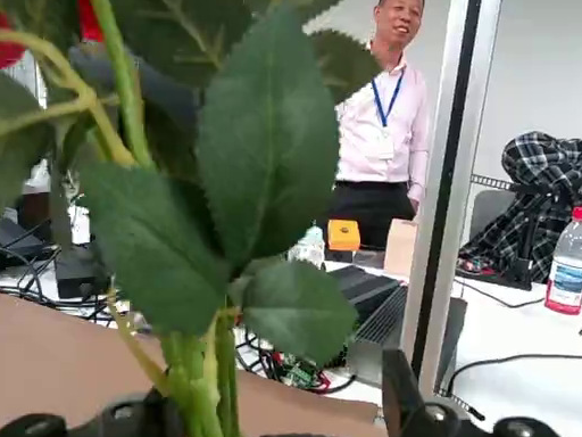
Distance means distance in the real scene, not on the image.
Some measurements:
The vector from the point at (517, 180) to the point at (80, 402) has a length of 157.0 cm.
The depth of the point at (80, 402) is 48.6 cm.
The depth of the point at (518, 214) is 159.6 cm.
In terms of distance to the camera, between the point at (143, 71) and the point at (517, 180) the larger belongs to the point at (517, 180).
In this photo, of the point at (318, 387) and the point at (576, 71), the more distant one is the point at (576, 71).
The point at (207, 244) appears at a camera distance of 9.9 cm.
